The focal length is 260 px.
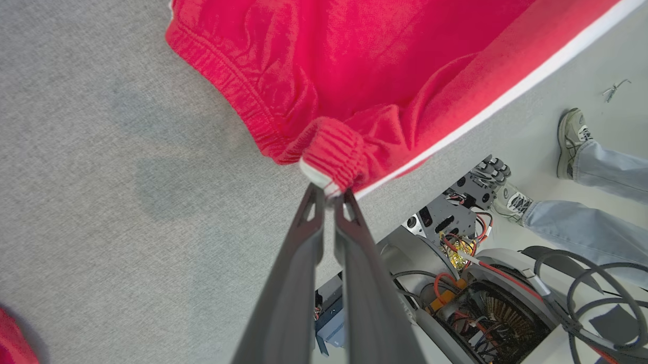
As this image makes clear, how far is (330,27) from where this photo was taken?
17.1 centimetres

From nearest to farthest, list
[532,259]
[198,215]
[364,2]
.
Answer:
[364,2] → [198,215] → [532,259]

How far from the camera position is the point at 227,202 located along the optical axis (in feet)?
0.647

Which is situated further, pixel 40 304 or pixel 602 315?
pixel 602 315

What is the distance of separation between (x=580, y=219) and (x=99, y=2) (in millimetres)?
1018

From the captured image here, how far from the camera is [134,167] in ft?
0.541

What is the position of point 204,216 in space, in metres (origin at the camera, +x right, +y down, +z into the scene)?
(-0.091, 0.026, 0.194)

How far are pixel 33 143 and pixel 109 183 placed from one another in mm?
46

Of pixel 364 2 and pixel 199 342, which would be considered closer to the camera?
pixel 364 2

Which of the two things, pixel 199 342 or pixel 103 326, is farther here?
pixel 199 342

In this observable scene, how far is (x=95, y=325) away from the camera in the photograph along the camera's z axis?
193 millimetres

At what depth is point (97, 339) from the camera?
198 millimetres

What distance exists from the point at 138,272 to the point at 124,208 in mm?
54

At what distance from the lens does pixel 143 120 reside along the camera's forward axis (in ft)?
0.519

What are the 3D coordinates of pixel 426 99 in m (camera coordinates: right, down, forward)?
(0.048, -0.038, 0.118)

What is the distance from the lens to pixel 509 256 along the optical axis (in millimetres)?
375

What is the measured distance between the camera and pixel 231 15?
0.151 metres

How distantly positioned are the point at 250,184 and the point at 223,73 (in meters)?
0.081

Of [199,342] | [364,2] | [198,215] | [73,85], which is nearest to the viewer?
[73,85]

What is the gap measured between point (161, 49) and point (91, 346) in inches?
9.28

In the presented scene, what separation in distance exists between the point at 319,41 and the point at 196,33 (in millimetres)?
78

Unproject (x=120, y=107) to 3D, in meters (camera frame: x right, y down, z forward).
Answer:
(-0.125, -0.046, 0.152)

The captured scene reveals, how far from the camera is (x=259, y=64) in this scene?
16.2 cm
